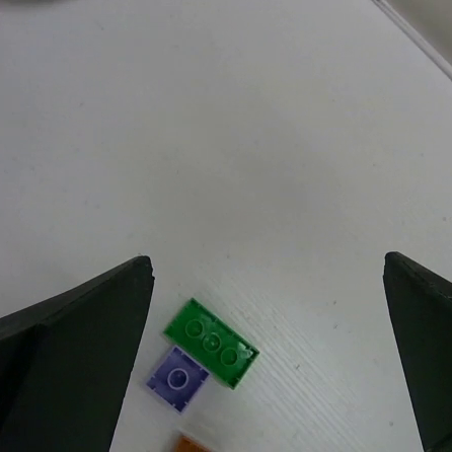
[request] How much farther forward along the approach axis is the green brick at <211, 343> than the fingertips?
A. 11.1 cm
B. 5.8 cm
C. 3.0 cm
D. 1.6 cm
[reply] C. 3.0 cm
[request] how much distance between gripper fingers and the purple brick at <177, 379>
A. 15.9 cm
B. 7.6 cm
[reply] A. 15.9 cm
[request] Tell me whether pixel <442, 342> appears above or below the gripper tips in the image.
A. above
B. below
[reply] B. below
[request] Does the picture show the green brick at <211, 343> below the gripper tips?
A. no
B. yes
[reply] B. yes
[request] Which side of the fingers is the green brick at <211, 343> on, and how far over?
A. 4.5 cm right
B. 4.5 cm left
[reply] B. 4.5 cm left
